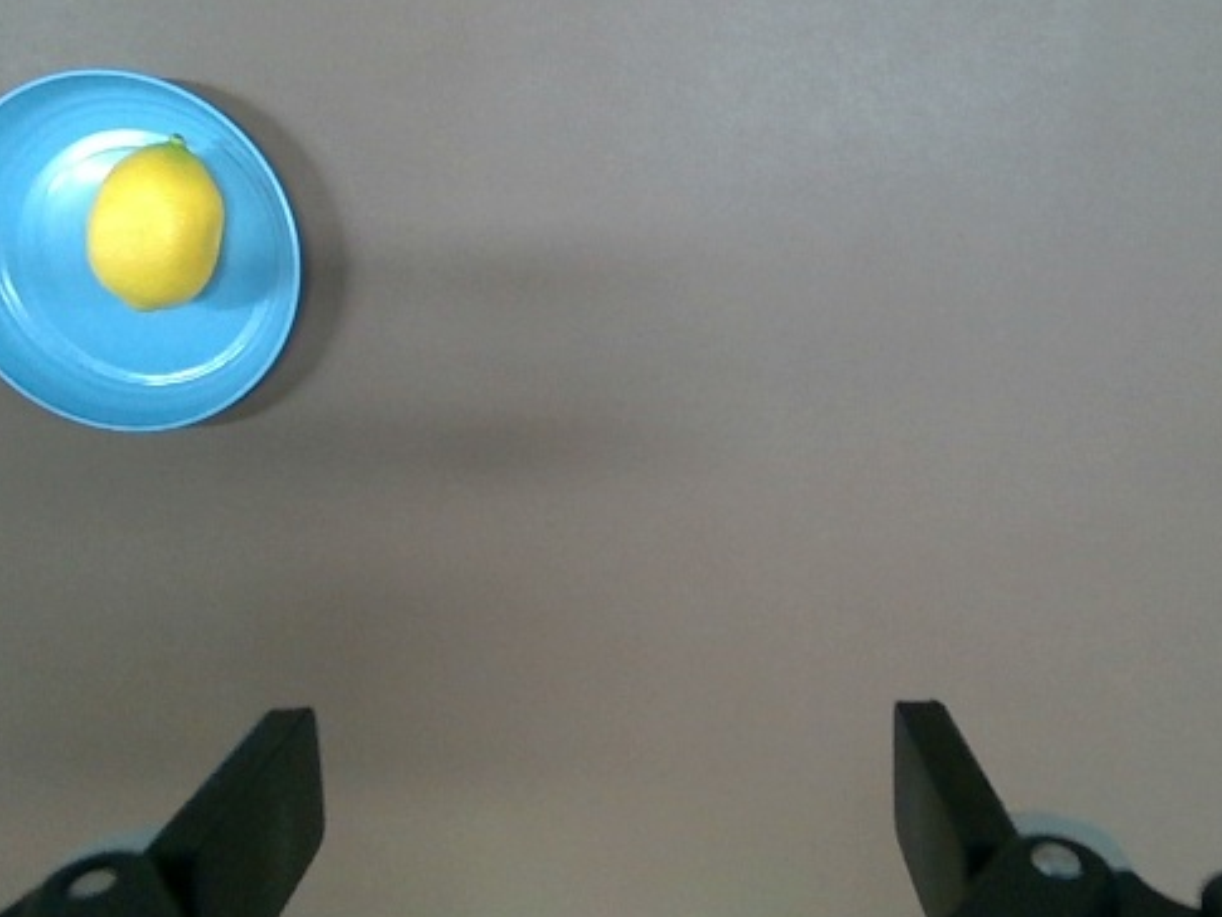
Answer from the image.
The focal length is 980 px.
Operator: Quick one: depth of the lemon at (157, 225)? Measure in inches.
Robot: Somewhere near 19.2 in.
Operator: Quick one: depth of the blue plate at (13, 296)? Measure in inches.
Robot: Somewhere near 21.3 in.
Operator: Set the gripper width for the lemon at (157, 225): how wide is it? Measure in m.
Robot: Around 0.076 m, I'd say.
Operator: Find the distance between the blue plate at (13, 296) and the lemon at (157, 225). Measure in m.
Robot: About 0.126 m.
